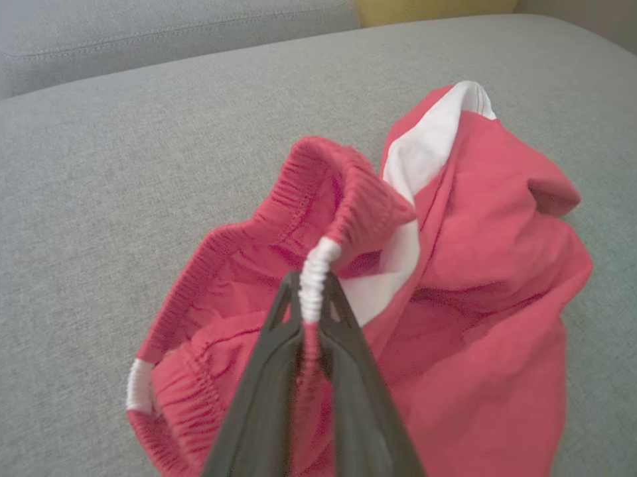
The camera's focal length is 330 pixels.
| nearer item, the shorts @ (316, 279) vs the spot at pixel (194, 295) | the shorts @ (316, 279) |
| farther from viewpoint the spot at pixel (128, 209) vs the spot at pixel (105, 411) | the spot at pixel (128, 209) |
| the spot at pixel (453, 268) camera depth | 5.6 inches |
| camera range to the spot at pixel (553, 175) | 6.6 inches |
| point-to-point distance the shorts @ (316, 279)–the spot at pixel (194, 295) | 2.8 inches |
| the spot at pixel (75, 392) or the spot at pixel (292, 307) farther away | the spot at pixel (75, 392) |
